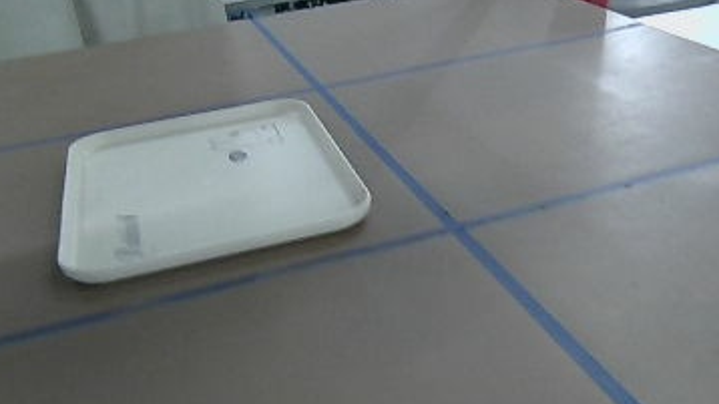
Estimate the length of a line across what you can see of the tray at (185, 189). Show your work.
Physical size ~ 22.4 cm
Opposite edges: (62, 216), (340, 154)
Apparent size = sqrt((340 - 62)**2 + (216 - 154)**2) = 285 px
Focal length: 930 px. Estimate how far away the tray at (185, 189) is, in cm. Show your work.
Depth = focal length * physical size / apparent size = 930 * 22.4 / 285 = 73.1 cm
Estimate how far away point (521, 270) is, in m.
0.594
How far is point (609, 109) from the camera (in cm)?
85.3
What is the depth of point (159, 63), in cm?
115.4
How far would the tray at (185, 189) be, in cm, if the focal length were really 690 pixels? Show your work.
Depth = focal length * physical size / apparent size = 690 * 22.4 / 285 = 54.2 cm
